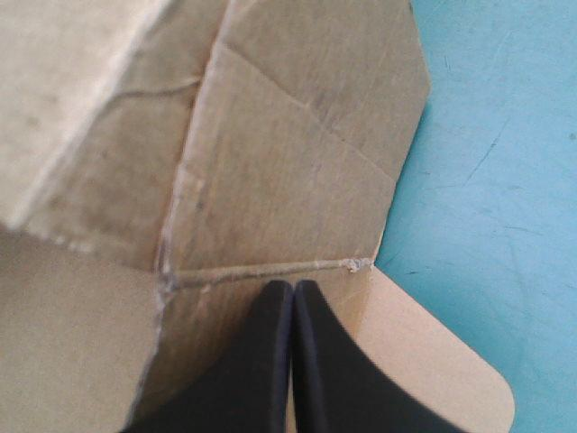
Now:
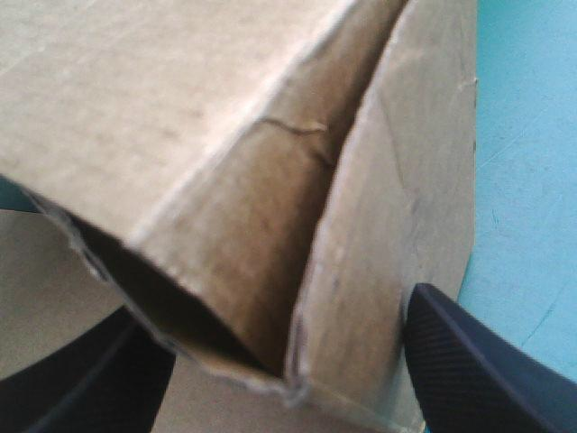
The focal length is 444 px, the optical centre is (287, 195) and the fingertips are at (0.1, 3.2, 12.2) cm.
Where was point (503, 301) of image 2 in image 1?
[451, 142]
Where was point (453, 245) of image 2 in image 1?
[394, 106]
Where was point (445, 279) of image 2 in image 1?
[385, 137]
